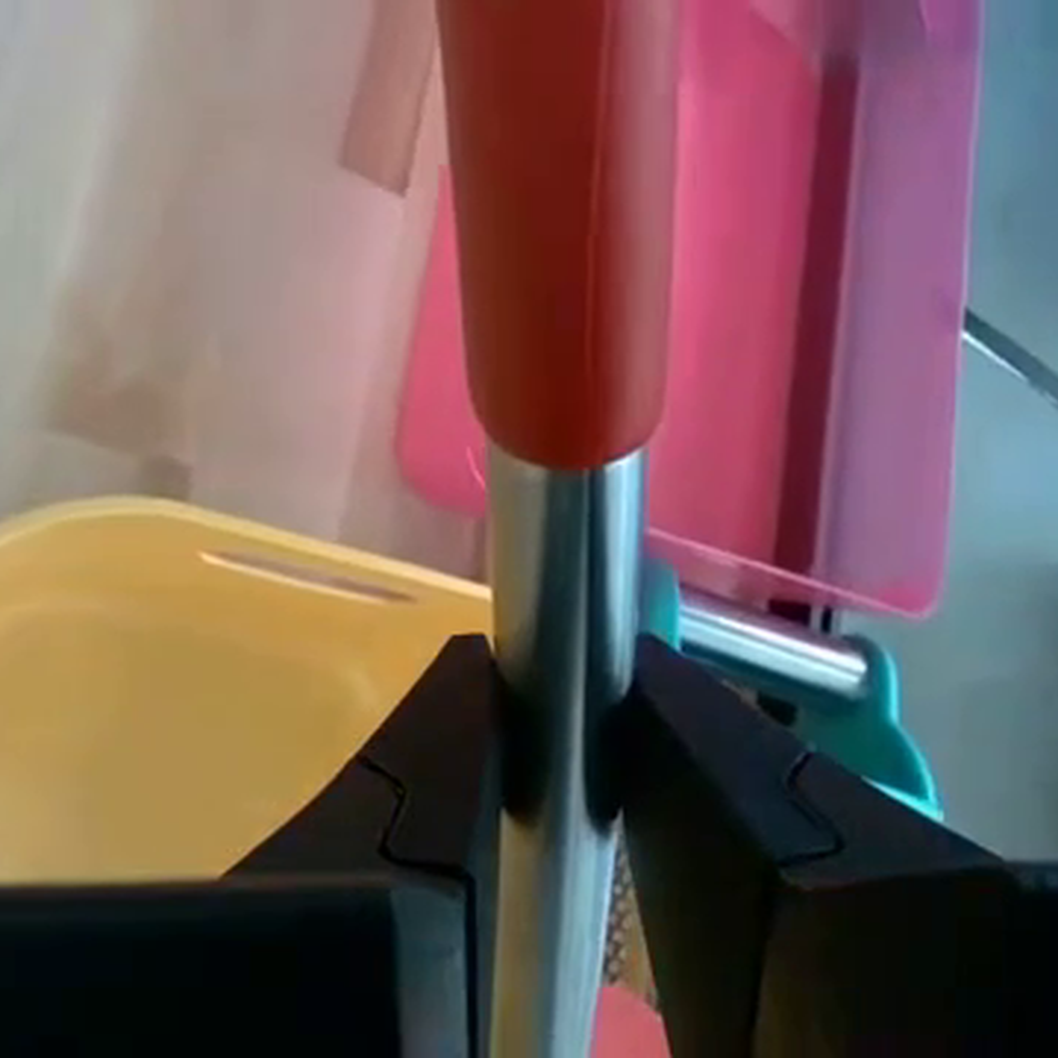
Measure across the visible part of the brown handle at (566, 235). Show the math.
Actual span ~ 1.5 cm
Edge pixels: (459, 235), (668, 235)
Span in the image = 668 - 459 = 209 px
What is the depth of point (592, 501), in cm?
7.8
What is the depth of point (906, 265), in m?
0.358
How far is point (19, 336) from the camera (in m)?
0.222
